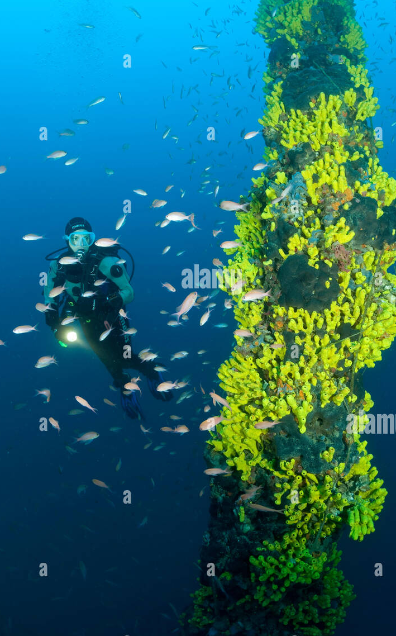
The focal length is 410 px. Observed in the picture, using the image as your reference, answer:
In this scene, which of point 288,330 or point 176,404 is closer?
point 288,330

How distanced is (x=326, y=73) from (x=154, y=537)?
22491 mm

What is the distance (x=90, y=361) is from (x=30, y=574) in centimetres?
1721

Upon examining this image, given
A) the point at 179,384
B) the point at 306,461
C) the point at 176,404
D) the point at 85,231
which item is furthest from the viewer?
the point at 176,404

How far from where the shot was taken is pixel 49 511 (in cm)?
2301

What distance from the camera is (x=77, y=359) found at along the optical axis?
3389 centimetres

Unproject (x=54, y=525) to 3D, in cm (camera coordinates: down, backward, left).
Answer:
(1091, -2203, 756)

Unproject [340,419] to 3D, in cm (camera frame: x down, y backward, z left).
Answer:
(99, -395, -140)

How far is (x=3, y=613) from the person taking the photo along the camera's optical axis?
17098 mm

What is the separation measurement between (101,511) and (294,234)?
22833mm

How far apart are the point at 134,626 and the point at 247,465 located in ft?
57.4

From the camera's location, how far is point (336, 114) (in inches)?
191

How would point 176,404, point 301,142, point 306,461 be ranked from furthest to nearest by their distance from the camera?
point 176,404
point 301,142
point 306,461

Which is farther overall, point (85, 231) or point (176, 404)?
point (176, 404)

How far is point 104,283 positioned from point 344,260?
5075 millimetres

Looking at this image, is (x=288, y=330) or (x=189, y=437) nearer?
(x=288, y=330)

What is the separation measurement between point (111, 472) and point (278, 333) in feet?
78.5

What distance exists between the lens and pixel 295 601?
429 centimetres

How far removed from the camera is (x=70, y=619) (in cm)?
1769

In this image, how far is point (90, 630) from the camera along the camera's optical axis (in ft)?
56.7

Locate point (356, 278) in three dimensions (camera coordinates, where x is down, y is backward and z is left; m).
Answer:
(-0.41, -4.10, -1.63)

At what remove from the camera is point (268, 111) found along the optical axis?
18.1 feet

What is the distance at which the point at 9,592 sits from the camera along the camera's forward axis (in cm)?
1844
